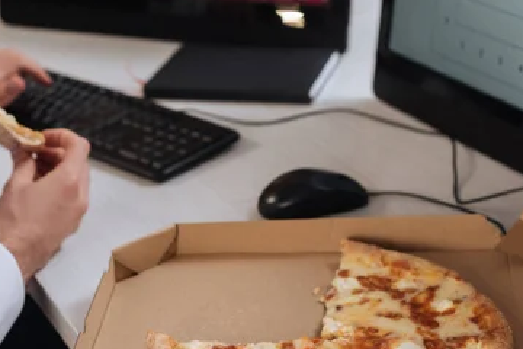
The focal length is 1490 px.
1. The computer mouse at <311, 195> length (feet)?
0.4 ft
